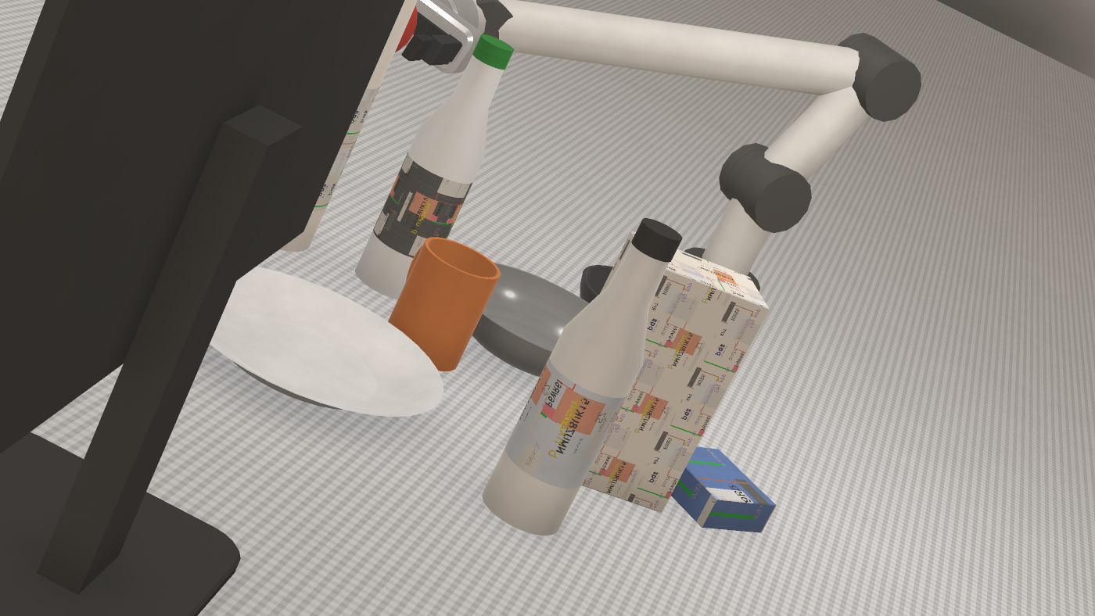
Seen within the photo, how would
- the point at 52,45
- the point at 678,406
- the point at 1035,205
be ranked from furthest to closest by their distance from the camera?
1. the point at 1035,205
2. the point at 678,406
3. the point at 52,45

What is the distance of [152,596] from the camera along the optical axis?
42.26 inches

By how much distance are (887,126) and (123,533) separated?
261.0cm

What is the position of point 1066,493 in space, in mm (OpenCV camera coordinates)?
(528, 189, 2008)

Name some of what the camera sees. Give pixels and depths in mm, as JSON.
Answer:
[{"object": "mug", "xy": [444, 299], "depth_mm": 1541}, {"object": "box", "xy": [721, 494], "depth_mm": 1519}]

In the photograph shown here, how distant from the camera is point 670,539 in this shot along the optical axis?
147.2 cm

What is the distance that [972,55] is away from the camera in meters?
5.019

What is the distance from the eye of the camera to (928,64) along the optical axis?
4486 mm

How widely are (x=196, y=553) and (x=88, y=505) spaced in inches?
4.69

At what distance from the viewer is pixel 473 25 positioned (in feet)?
6.294

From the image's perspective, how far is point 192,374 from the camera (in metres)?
1.048

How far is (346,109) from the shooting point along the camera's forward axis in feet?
4.070

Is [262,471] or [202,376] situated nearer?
[262,471]

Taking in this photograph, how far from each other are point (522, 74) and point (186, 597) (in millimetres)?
1616

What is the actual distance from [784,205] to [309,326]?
665 mm

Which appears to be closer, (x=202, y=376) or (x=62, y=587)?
(x=62, y=587)

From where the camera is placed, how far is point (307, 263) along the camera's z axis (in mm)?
1653

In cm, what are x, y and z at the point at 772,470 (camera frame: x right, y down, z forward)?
(19.3, 14.0, 169.5)
